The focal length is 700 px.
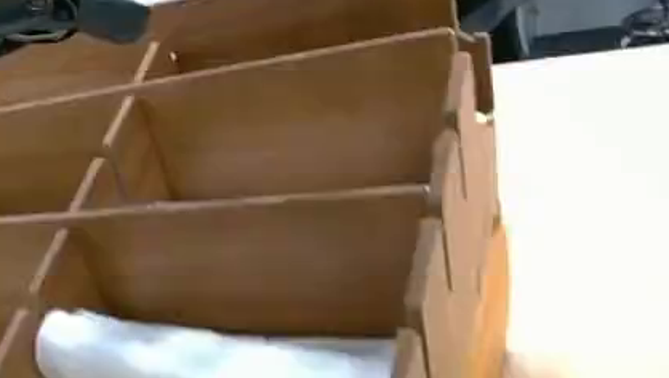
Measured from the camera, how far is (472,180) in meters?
0.18

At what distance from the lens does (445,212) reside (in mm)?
155

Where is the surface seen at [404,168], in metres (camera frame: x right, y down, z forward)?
(0.019, -0.006, 0.209)

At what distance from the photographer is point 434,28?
211mm

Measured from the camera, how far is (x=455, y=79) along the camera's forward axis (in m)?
0.18

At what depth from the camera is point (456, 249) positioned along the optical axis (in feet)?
0.55

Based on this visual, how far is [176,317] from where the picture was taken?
193mm

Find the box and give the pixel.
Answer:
(282, 160)

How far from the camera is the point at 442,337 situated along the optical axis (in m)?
0.15

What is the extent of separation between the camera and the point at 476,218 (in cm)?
19.1

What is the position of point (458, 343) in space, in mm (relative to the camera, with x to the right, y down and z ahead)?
(29, 37, 171)
